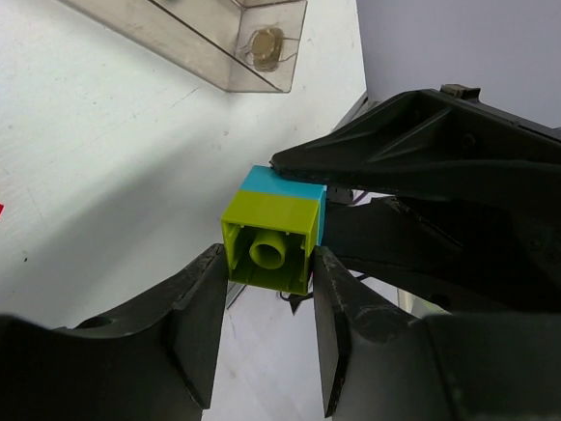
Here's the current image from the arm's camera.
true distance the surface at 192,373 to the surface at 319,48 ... 45.7 centimeters
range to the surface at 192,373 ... 9.1 centimeters
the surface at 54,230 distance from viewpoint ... 23.7 centimeters
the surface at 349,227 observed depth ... 18.4 centimeters
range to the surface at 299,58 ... 44.0 centimeters
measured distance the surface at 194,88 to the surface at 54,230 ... 15.5 centimeters
